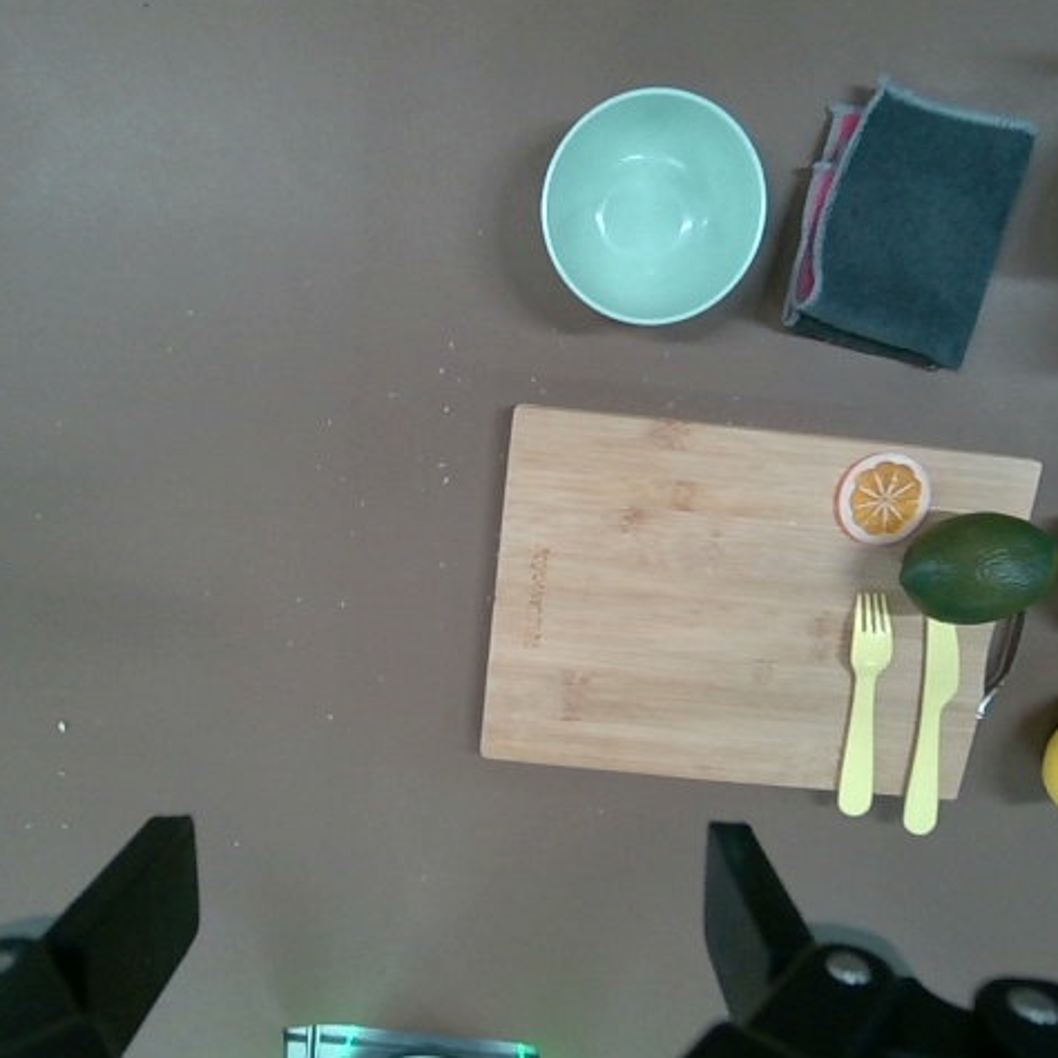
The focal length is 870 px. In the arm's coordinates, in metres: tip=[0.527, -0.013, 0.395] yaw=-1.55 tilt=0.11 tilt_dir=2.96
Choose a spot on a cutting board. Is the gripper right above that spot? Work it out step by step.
Cutting board: at (681, 574)
Going straight down, the gripper lands at: (505, 487)
Offset right in the image ≈ 0.111 m
Offset up in the image ≈ -0.057 m
Image right, in the arm's axes = (cos(yaw), sin(yaw)) = (cos(-1.55), sin(-1.55)) = (0.021, -1.000)
Image up, in the arm's axes = (-sin(yaw), cos(yaw)) = (1.000, 0.021)
Move = offset right × image right + offset up × image up = 0.111 × (0.021, -1.000) + (-0.057) × (1.000, 0.021) = (-0.055, -0.112) m
New position = tip + move = (0.527, -0.013) + (-0.055, -0.112) = (0.472, -0.125) m
Distance to move = √((-0.055)² + (-0.112)²) = 0.125 m
Lined up (within 0.02 m)? 0.125 ≥ 0.02, so no
